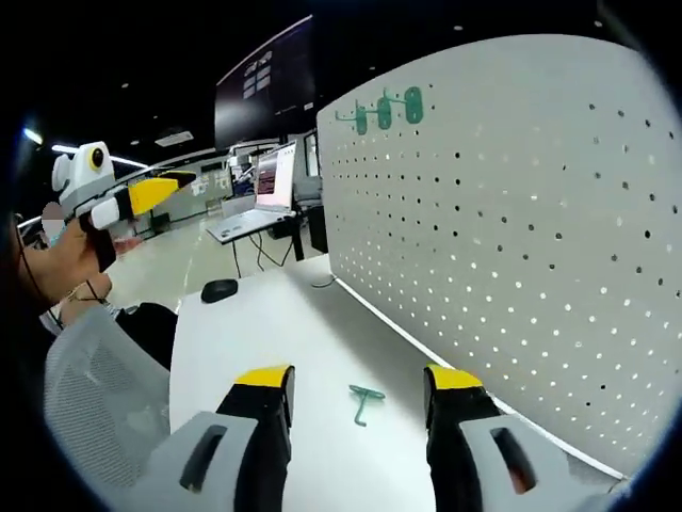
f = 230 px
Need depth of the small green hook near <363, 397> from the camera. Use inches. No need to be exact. 9 in.
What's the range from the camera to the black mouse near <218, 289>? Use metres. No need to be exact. 0.45 m.
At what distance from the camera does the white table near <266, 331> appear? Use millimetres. 355 mm.
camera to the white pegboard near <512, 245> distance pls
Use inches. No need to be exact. 6 in.
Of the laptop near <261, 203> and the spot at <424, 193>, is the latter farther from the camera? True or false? False.
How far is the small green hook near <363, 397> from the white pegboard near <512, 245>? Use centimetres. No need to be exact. 22 cm.
